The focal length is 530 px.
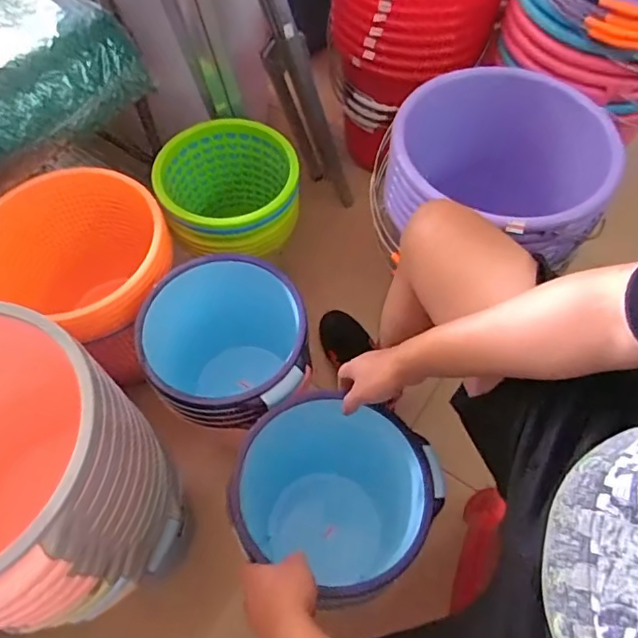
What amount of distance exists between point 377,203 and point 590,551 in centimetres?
65.4

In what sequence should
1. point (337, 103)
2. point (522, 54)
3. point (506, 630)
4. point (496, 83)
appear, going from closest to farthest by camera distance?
1. point (506, 630)
2. point (496, 83)
3. point (522, 54)
4. point (337, 103)

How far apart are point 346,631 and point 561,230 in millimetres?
687

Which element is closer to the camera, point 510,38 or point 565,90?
point 565,90

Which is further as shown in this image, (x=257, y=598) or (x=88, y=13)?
(x=88, y=13)

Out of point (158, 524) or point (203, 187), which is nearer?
point (158, 524)

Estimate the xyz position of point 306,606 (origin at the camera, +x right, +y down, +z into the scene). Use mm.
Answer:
(-11, 265, 485)

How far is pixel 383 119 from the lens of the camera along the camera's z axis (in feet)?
3.747

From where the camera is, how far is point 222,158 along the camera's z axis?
1.010 meters

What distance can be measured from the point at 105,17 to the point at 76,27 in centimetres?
5.2

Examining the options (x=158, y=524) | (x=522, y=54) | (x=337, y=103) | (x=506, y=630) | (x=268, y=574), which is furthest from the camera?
(x=337, y=103)

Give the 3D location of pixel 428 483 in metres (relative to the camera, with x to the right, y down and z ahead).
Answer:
(0.129, 0.195, 0.623)

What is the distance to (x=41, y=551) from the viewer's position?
396 millimetres

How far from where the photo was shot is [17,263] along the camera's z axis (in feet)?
2.852

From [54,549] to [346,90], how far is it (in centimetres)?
105.1

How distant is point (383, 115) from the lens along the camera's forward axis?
3.723 feet

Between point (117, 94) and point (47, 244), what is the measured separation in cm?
29.2

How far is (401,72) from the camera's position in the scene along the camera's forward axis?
1.051 metres

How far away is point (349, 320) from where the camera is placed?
1.099m

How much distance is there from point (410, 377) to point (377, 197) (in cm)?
42.7

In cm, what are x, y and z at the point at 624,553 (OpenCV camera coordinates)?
(19.7, 15.1, 33.9)

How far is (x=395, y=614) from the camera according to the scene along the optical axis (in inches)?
33.77

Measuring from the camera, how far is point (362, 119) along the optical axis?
3.904 feet
